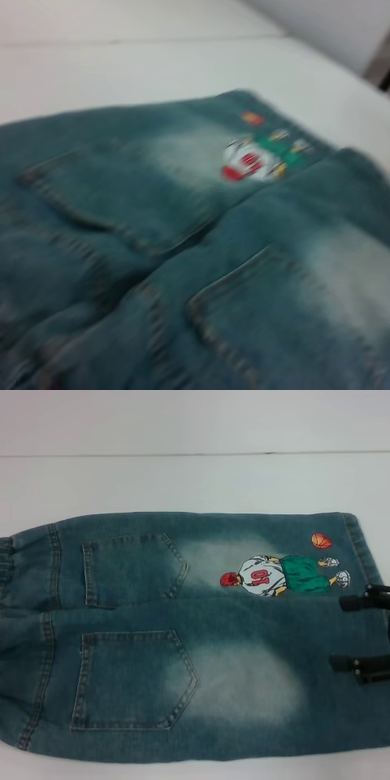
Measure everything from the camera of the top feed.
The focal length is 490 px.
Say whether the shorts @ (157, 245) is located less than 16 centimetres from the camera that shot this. no
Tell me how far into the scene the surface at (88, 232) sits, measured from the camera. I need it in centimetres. Roughly 32.3 centimetres from the viewpoint.
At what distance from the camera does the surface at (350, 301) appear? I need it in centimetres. Estimated at 38.3 centimetres.
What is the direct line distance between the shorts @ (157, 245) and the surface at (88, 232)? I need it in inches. Roughly 1.9 inches in a straight line.
